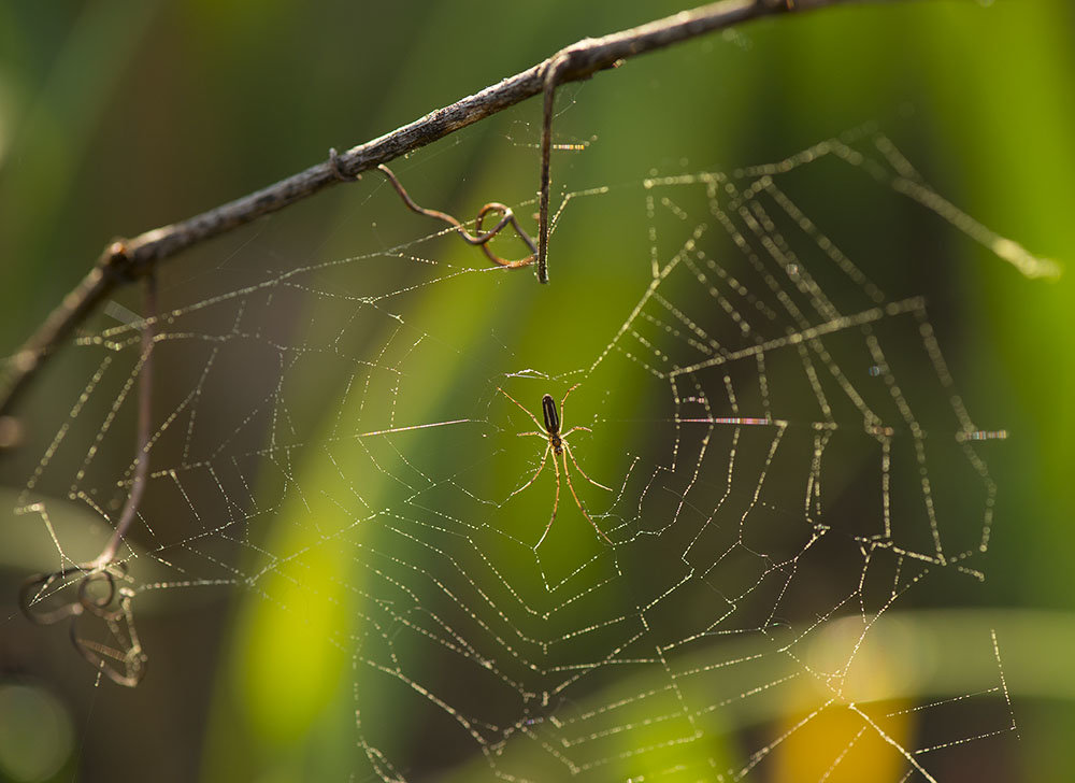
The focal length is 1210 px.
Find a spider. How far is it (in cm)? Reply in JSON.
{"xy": [557, 452], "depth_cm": 19.2}
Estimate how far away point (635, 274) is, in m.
0.201
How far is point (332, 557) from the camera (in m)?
0.182
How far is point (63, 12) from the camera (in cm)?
23.4
